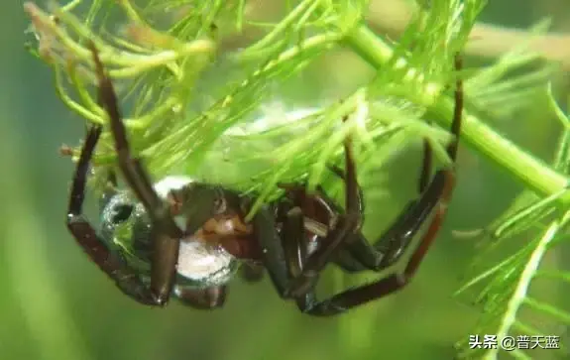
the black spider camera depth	6 centimetres
